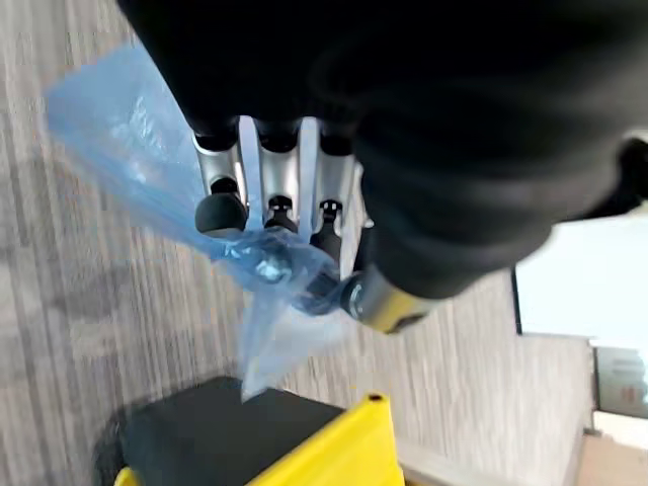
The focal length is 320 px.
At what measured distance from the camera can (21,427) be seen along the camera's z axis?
1.421ft

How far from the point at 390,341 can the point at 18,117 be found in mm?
992

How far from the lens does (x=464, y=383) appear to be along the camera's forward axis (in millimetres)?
1405

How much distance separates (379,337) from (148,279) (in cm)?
68.6

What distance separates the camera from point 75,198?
0.484 metres

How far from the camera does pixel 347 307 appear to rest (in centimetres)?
12.3

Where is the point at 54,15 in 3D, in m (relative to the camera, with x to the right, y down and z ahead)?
(-0.416, -0.369, 0.465)

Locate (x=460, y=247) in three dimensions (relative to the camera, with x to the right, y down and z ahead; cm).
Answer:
(2.7, -0.3, 6.5)

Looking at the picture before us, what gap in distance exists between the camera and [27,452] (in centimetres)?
43.6

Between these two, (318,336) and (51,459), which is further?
(51,459)

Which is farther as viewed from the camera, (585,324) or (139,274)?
(585,324)

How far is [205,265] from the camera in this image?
62.0 cm

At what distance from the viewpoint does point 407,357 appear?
1111mm

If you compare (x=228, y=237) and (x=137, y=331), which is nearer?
(x=228, y=237)

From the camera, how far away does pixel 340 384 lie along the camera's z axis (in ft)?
2.899

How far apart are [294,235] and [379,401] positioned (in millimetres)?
337

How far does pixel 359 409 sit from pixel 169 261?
0.419 m
